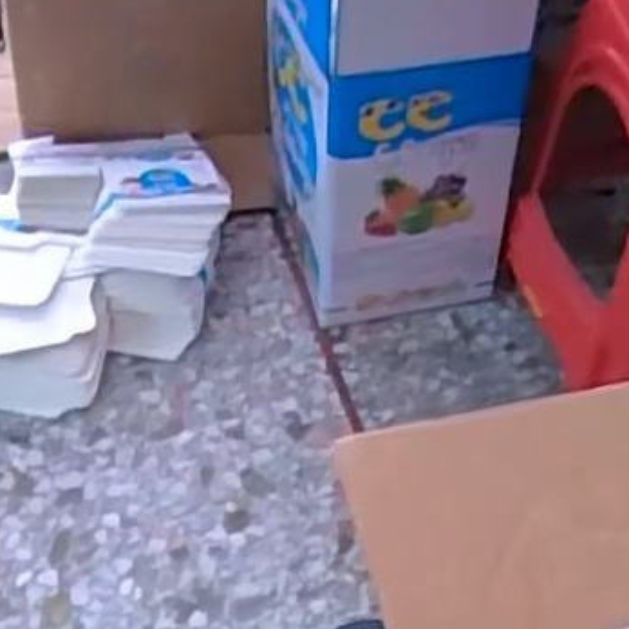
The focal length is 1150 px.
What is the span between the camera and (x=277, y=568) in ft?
3.93

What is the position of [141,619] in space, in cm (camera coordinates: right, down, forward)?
(-16.9, 29.7, 116.8)

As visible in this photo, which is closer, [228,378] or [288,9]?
[288,9]

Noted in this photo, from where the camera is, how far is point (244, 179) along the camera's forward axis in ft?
5.44

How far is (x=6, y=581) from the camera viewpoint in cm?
119.3

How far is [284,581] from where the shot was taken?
1.19 meters

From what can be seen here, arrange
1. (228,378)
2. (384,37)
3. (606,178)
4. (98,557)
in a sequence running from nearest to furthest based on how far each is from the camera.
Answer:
1. (384,37)
2. (98,557)
3. (228,378)
4. (606,178)

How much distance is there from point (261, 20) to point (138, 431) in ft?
1.79

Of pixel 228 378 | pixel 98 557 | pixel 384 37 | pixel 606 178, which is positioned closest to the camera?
pixel 384 37

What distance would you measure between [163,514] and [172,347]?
8.43 inches

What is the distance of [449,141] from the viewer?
1.21 metres

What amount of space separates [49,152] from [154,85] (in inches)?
6.62

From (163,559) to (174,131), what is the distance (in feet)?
2.07

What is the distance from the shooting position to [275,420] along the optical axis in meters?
1.32

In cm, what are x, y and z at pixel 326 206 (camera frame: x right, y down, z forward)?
(1.3, -12.0, 128.0)

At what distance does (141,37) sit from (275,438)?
564 mm

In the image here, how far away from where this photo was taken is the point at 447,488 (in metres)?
0.45

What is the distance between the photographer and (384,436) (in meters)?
0.47

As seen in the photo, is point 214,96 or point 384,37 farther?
point 214,96

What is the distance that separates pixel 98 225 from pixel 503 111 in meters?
0.50

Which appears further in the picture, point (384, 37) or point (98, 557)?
point (98, 557)

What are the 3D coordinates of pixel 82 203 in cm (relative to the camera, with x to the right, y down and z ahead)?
(-28.9, -13.9, 143.5)

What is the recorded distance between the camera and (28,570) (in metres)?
1.20
